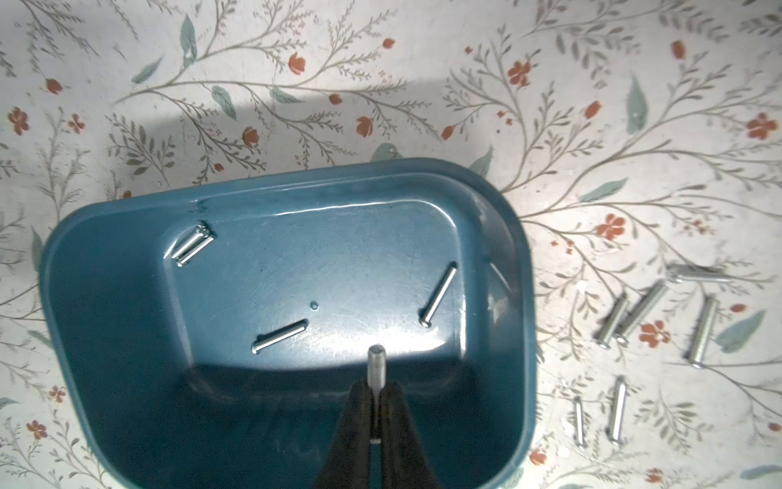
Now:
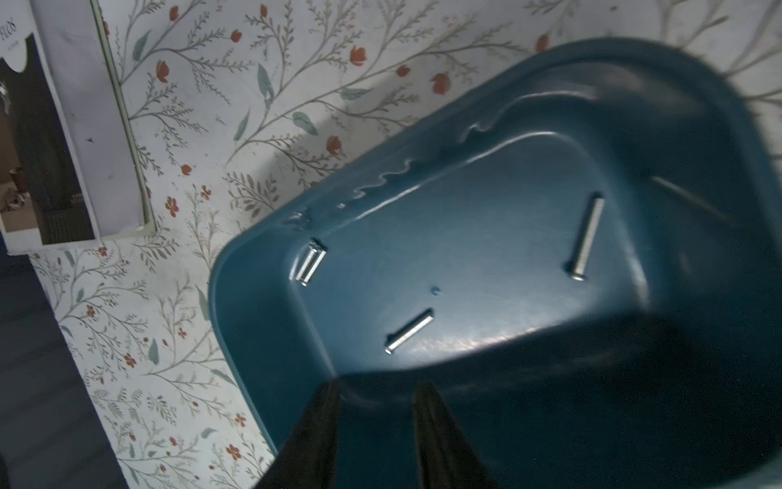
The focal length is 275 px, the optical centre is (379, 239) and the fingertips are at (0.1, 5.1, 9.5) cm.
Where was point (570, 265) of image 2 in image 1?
[423, 313]
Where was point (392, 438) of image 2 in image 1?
[234, 435]
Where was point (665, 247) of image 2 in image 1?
[483, 316]
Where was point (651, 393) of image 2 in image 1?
[447, 422]
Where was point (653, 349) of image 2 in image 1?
[459, 389]
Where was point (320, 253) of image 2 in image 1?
[207, 238]
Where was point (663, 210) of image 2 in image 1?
[489, 290]
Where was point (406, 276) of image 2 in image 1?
[290, 285]
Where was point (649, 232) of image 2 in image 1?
[477, 302]
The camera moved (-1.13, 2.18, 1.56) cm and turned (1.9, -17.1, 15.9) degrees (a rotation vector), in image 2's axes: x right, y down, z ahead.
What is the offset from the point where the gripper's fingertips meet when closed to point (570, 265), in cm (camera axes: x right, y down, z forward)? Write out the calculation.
Same point in image 1: (423, 313)
Lens distortion: small, but non-square pixels can throw off triangulation
Depth by eye ≈ 15.8 cm
Right of the camera ≈ 11.1 cm
Down from the camera ≈ 1.4 cm
From the fingertips = (right, down, depth) - fingertips = (11.1, 1.4, 15.8) - (0.1, 5.1, 9.5) = (11.0, -3.7, 6.3) cm
Would closing now pinch that exact spot? no
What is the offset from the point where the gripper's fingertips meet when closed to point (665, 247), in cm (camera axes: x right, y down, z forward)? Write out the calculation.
Same point in image 1: (483, 316)
Lens distortion: small, but non-square pixels can throw off triangulation
Depth by eye ≈ 13.1 cm
Right of the camera = (x - centre x) · depth / focal length = (665 - 379) · 13.1 / 275 = 13.6 cm
Down from the camera = (y - centre y) · depth / focal length = (247 - 239) · 13.1 / 275 = 0.4 cm
From the fingertips = (right, down, depth) - fingertips = (13.6, 0.4, 13.1) - (0.1, 5.1, 9.5) = (13.5, -4.7, 3.6) cm
Would closing now pinch that exact spot? no
